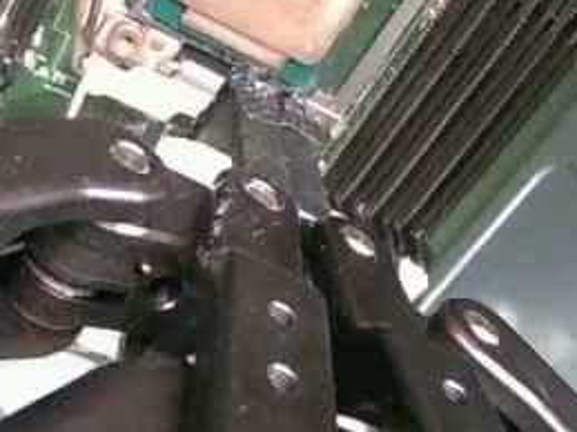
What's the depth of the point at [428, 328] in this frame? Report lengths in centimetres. It's about 12.2 centimetres away.
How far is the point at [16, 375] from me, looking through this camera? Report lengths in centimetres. It's roughly 29.1 centimetres from the lens.
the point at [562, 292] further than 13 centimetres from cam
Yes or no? yes
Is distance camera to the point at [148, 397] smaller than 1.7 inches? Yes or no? no
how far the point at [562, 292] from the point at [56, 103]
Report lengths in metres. My estimate is 0.136 metres.
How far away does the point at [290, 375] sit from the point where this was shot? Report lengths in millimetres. Close to 84 millimetres.
